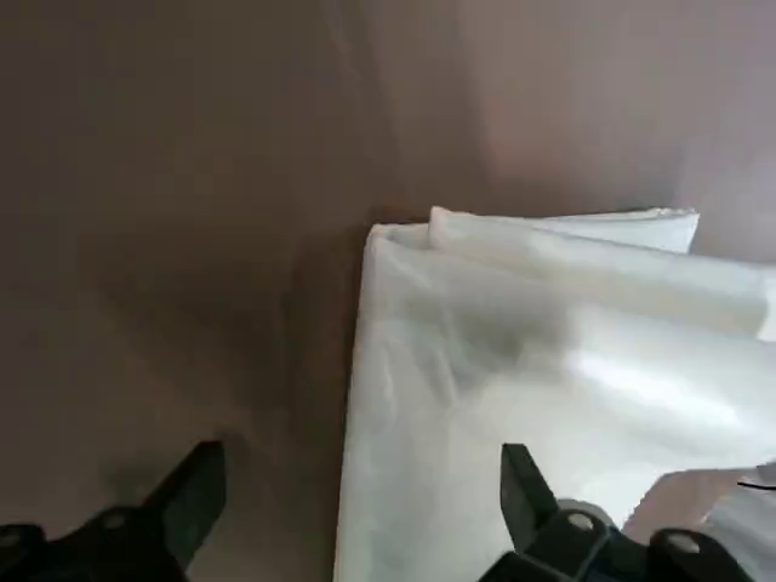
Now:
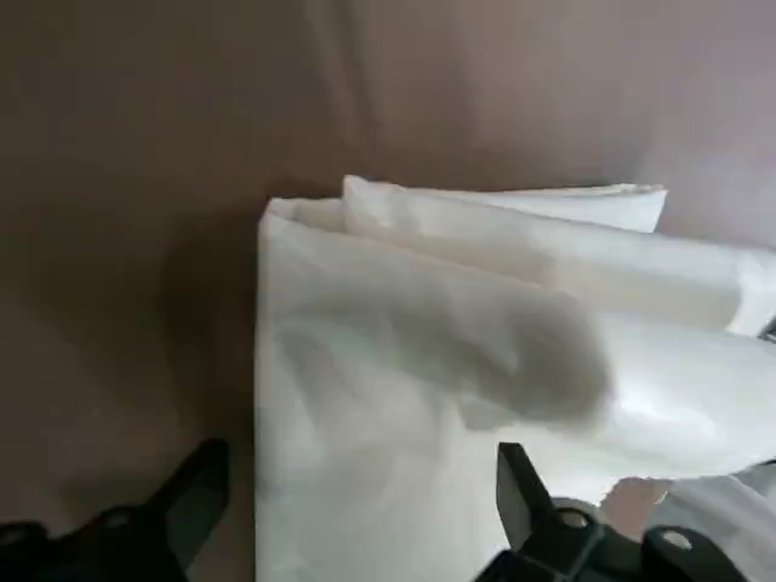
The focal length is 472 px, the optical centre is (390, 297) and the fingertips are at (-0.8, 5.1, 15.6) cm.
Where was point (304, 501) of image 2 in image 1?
[385, 471]
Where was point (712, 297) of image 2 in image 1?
[736, 308]
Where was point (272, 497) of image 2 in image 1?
[357, 468]
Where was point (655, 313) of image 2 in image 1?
[685, 318]
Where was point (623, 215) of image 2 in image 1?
[659, 236]
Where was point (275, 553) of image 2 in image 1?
[356, 516]
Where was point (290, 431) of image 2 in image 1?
[377, 414]
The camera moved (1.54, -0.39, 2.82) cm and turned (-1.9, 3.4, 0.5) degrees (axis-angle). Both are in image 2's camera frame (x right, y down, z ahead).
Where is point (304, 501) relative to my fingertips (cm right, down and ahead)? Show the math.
Same point in image 1: (385, 471)
Lens distortion: small
Corrected for the turn = (385, 471) rotated by (1.9, -3.4, -0.5) degrees = (359, 454)
Parallax in x = 359 − 304 = 55 px
Pixels from centre = 359 − 390 = -31 px
Depth = (focal length × move right − pixels from centre × move ahead) ÷ parallax = (472 × 1.54 − (-31) × 2.82) ÷ 55 = (726.88 − (-87.42)) ÷ 55 = 814.3 ÷ 55 = 14.8 cm
Right of the camera = (x − centre x) × depth ÷ focal length = (304 − 390) × 14.8 ÷ 472 = -2.7 cm
Down from the camera = (y − centre y) × depth ÷ focal length = (501 − 297) × 14.8 ÷ 472 = 6.4 cm
Offset = (right, down, depth) − fingertips = (-2.7, 6.4, 14.8) − (-0.8, 5.1, 15.6) = (-1.9, 1.3, -0.8) cm
Would closing now pinch that exact spot? maybe
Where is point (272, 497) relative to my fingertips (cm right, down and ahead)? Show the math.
Same point in image 1: (357, 468)
Lens distortion: small
Corrected for the turn = (357, 468) rotated by (1.9, -3.4, -0.5) degrees = (331, 452)
Parallax in x = 331 − 272 = 59 px
Pixels from centre = 331 − 390 = -59 px
Depth = (focal length × move right − pixels from centre × move ahead) ÷ parallax = (472 × 1.54 − (-59) × 2.82) ÷ 59 = (726.88 − (-166.38)) ÷ 59 = 893.26 ÷ 59 = 15.1 cm
Right of the camera = (x − centre x) × depth ÷ focal length = (272 − 390) × 15.1 ÷ 472 = -3.8 cm
Down from the camera = (y − centre y) × depth ÷ focal length = (497 − 297) × 15.1 ÷ 472 = 6.4 cm
Offset = (right, down, depth) − fingertips = (-3.8, 6.4, 15.1) − (-0.8, 5.1, 15.6) = (-3.0, 1.3, -0.5) cm
Would closing now pinch that exact spot? maybe
